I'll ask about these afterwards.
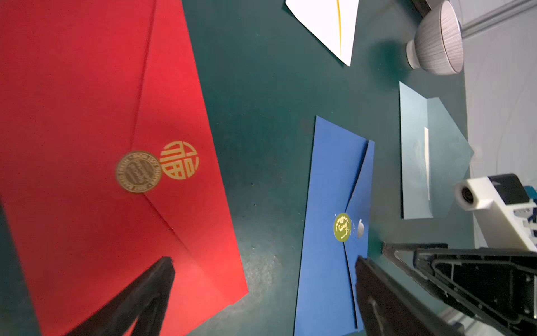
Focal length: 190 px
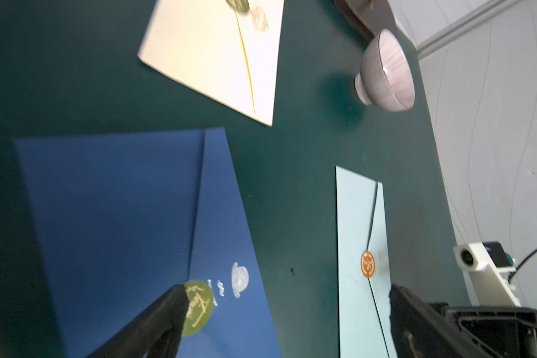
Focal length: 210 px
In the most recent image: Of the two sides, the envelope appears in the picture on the right.
